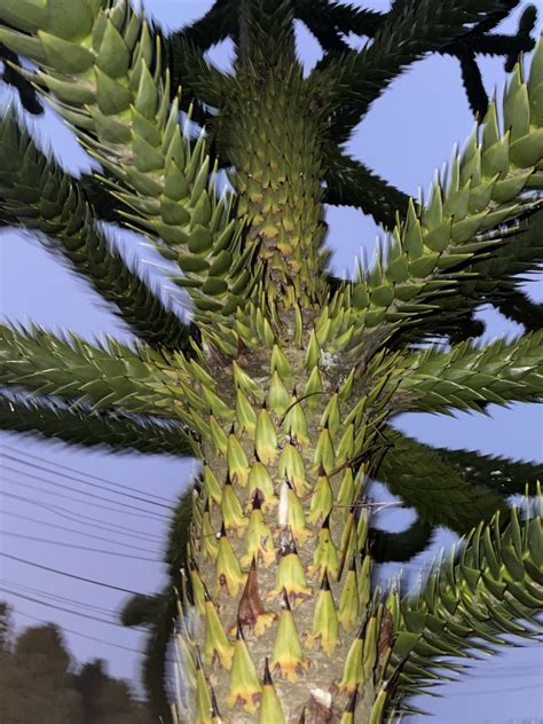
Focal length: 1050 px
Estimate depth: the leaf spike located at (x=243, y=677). 49.9 cm
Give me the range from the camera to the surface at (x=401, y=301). 57.8 cm
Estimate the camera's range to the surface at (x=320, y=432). 57.0 cm
